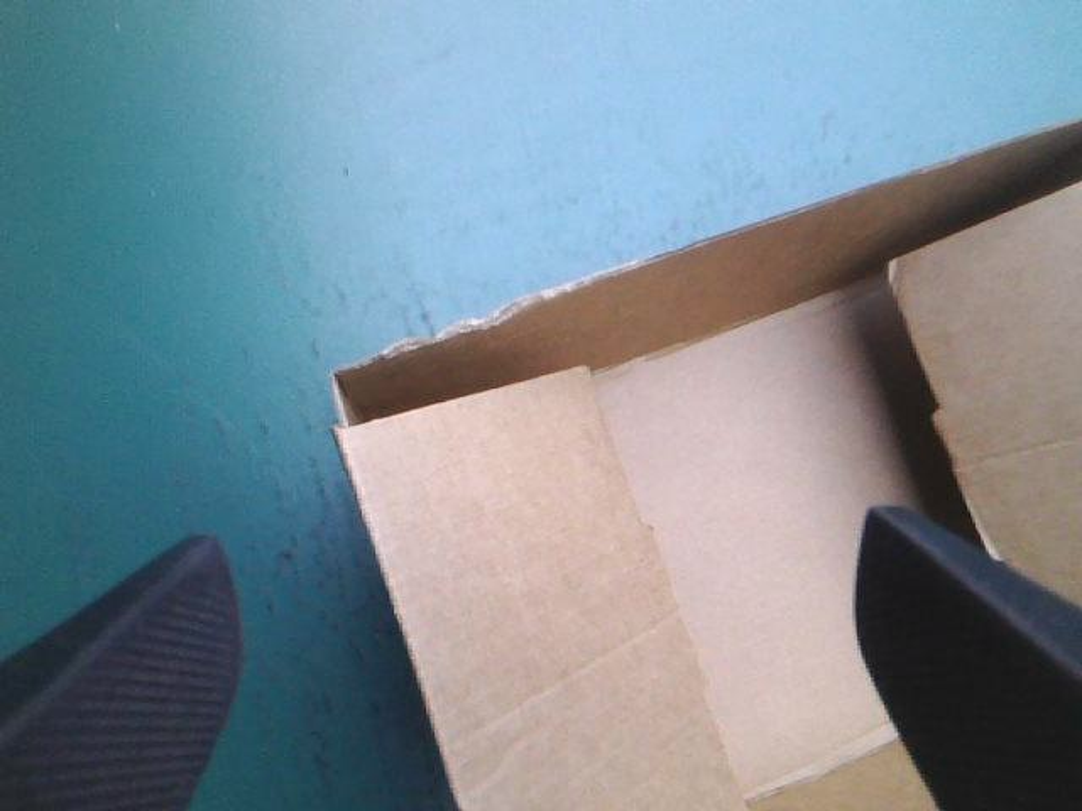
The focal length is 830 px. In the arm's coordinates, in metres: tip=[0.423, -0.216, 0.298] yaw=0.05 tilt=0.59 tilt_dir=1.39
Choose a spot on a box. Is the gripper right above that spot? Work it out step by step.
Box: at (508, 556)
Spot straight below the gripper: (480, 564)
Error right in the picture ≈ 0.009 m
Error up in the picture ≈ 0.002 m
Picture right, in the arm's axes = (cos(yaw), sin(yaw)) = (cos(0.05), sin(0.05)) = (0.999, 0.050)
Picture up, in the arm's axes = (-sin(yaw), cos(yaw)) = (-0.050, 0.999)
Move = error right × picture right + error up × picture up = 0.009 × (0.999, 0.050) + 0.002 × (-0.050, 0.999) = (0.009, 0.002) m
New position = tip + move = (0.423, -0.216) + (0.009, 0.002) = (0.432, -0.214) m
Distance to move = √(0.009² + 0.002²) = 0.009 m
Lined up (within 0.02 m)? 0.009 < 0.02, so yes
